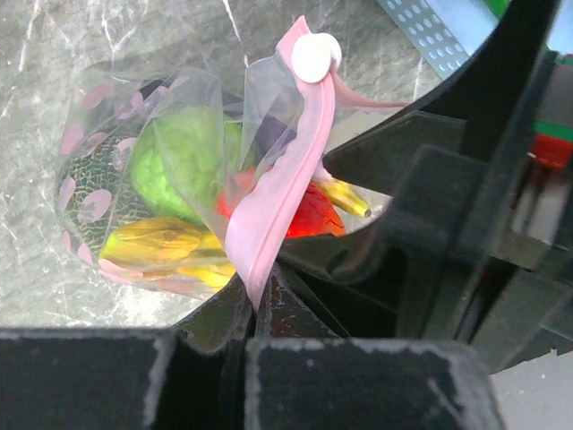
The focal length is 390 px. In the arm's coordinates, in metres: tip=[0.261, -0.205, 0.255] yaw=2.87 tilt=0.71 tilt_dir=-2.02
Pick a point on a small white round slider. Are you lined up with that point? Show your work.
Small white round slider: pixel (315, 54)
Going straight down, the gripper lands at: (238, 188)
Error right in the picture ≈ 0.017 m
Error up in the picture ≈ 0.075 m
Picture right, in the arm's axes = (cos(yaw), sin(yaw)) = (cos(2.87), sin(2.87)) = (-0.963, 0.268)
Picture up, in the arm's axes = (-sin(yaw), cos(yaw)) = (-0.268, -0.963)
Move = error right × picture right + error up × picture up = 0.017 × (-0.963, 0.268) + 0.075 × (-0.268, -0.963) = (-0.036, -0.068) m
Goal = tip + move = (0.261, -0.205) + (-0.036, -0.068) = (0.225, -0.273) m
Distance to move = √((-0.036)² + (-0.068)²) = 0.077 m
Lined up (within 0.02 m)? 0.077 ≥ 0.02, so no
